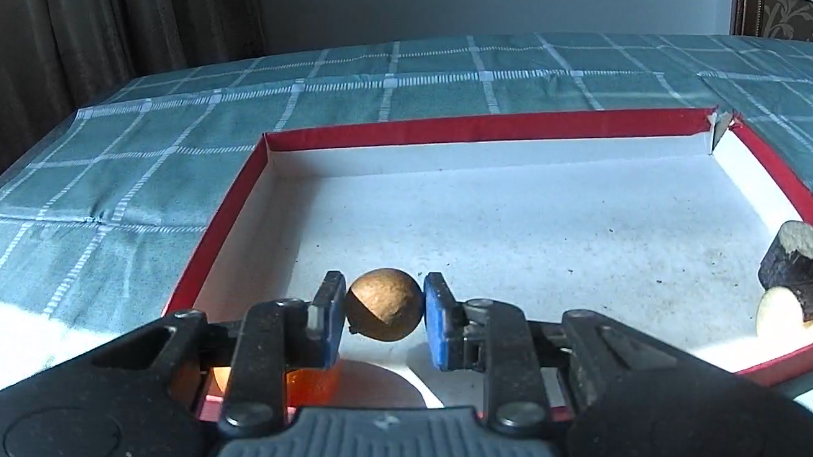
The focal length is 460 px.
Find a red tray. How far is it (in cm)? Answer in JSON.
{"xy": [464, 130], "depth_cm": 28.0}
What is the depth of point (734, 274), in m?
0.181
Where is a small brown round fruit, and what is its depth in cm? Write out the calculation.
Location: (383, 305)
Edge pixels: (384, 268), (384, 341)
Span in the image = 341 − 268 = 73 px
Real span ≈ 2.2 cm
Distance from the camera = focal length × real span ÷ span in the image = 460 × 2.2 ÷ 73 = 13.9 cm
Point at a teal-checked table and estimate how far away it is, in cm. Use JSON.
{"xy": [107, 179], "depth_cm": 33.1}
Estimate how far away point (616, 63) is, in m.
0.438
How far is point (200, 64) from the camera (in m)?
1.075
